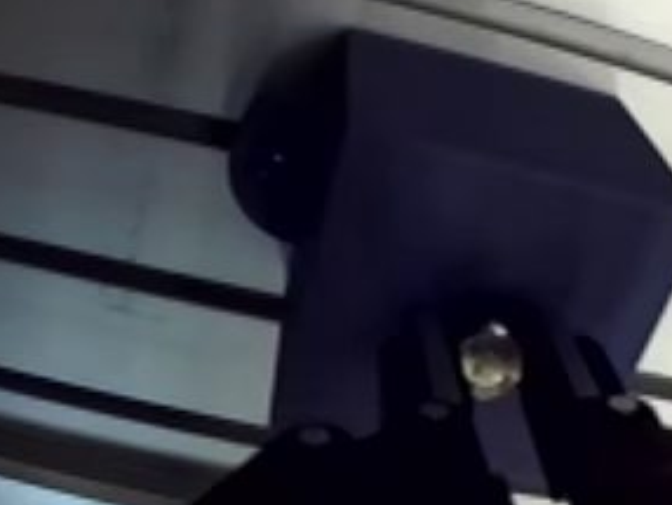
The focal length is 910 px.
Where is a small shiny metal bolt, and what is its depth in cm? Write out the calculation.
Location: (489, 351)
Opposite edges: (489, 322), (489, 398)
Span in pixels = 398 − 322 = 76 px
True span ≈ 1.5 cm
Depth = focal length × true span ÷ span in pixels = 910 × 1.5 ÷ 76 = 18.0 cm
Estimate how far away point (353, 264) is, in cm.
17.4
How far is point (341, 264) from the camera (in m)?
0.174
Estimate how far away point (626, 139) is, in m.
0.196
